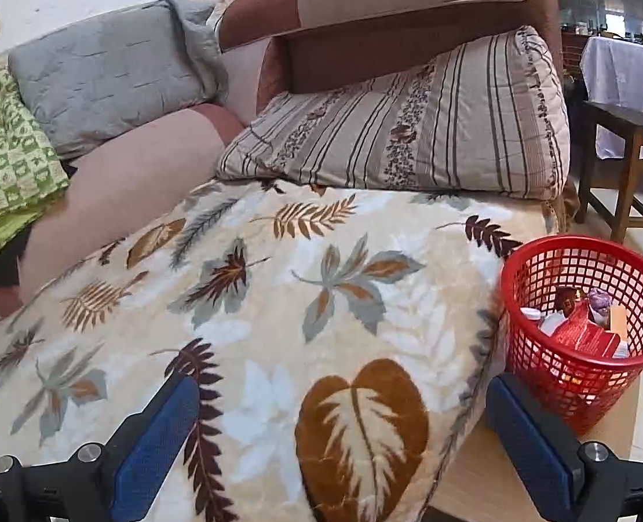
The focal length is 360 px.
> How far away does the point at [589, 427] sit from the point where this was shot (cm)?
30 cm
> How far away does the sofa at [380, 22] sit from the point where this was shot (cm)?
66 cm
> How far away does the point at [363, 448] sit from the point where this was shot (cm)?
23 cm
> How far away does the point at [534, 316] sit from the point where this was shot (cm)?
34 cm
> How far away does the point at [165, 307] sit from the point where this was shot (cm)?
43 cm
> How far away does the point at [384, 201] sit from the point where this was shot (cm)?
54 cm
